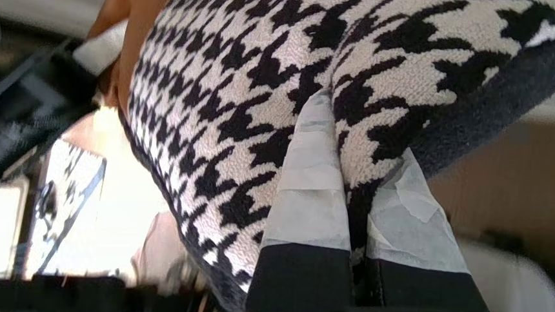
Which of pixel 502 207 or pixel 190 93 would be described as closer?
pixel 190 93

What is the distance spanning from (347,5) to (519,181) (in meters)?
0.734

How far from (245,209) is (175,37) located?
0.424ft

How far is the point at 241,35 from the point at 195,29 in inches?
1.81

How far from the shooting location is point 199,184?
174 millimetres

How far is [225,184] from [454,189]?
0.777 metres

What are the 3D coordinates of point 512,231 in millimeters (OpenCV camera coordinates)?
(433, 139, 747)

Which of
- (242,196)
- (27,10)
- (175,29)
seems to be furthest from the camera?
(27,10)

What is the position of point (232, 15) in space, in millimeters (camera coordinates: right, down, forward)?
(-22, -68, 199)

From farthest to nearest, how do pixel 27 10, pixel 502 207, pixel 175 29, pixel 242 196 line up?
pixel 502 207 → pixel 27 10 → pixel 175 29 → pixel 242 196

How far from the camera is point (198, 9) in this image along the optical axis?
0.754ft

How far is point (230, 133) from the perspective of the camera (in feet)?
0.547

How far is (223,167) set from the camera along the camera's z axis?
6.47 inches

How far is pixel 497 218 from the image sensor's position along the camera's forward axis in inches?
30.28

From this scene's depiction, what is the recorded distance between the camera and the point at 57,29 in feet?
1.786

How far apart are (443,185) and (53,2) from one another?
0.751m

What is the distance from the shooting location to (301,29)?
0.160m

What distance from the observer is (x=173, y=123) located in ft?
0.664

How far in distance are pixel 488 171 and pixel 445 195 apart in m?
0.100

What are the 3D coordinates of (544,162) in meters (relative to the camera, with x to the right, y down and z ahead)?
(0.476, 0.012, 0.710)

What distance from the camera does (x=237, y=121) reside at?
0.545ft

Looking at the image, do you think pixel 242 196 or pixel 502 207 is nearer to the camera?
pixel 242 196

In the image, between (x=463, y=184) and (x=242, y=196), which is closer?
(x=242, y=196)
